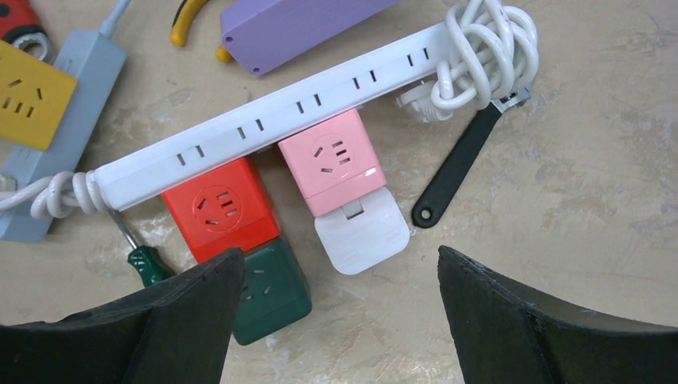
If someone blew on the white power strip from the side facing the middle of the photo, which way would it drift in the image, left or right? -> left
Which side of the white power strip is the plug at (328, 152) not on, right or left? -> left
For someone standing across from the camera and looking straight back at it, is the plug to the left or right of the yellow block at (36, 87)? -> left
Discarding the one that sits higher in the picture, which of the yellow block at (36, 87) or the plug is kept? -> the plug
